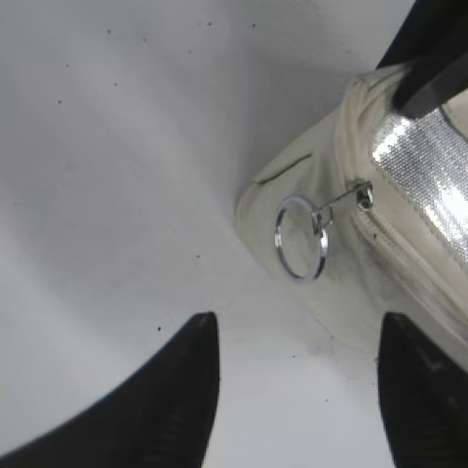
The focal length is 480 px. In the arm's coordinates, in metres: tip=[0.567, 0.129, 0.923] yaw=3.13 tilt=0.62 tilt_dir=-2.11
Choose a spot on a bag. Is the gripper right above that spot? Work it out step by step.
Bag: pixel (454, 218)
Where the gripper would land: (196, 316)
Offset right in the image ≈ 0.073 m
Offset up in the image ≈ 0.040 m
Image right, in the arm's axes = (cos(yaw), sin(yaw)) = (cos(3.13), sin(3.13)) = (-1.000, 0.012)
Image up, in the arm's axes = (-sin(yaw), cos(yaw)) = (-0.012, -1.000)
Move = offset right × image right + offset up × image up = 0.073 × (-1.000, 0.012) + 0.040 × (-0.012, -1.000) = (-0.073, -0.039) m
Goal = tip + move = (0.567, 0.129) + (-0.073, -0.039) = (0.494, 0.090) m
Length of the move = √((-0.073)² + (-0.039)²) = 0.083 m
Lined up (within 0.02 m)? 0.083 ≥ 0.02, so no
